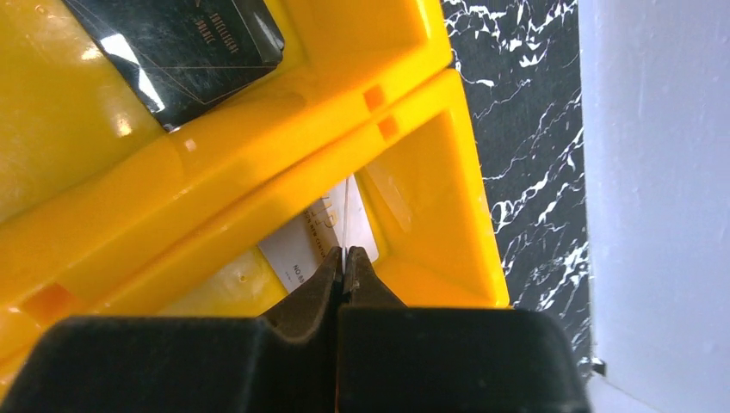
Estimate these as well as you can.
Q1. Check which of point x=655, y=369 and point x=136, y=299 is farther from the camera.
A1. point x=655, y=369

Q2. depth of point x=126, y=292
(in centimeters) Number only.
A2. 8.1

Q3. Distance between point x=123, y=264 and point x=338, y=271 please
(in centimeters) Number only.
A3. 5.6

